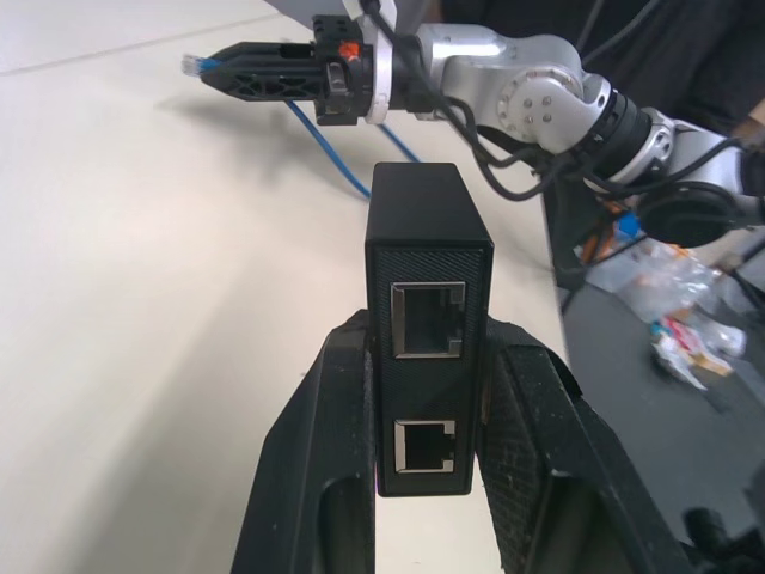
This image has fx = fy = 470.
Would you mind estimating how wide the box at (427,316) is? About 1.9cm across.
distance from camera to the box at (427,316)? Depth: 7.7cm.
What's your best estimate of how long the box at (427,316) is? Roughly 6.9cm at its longest.
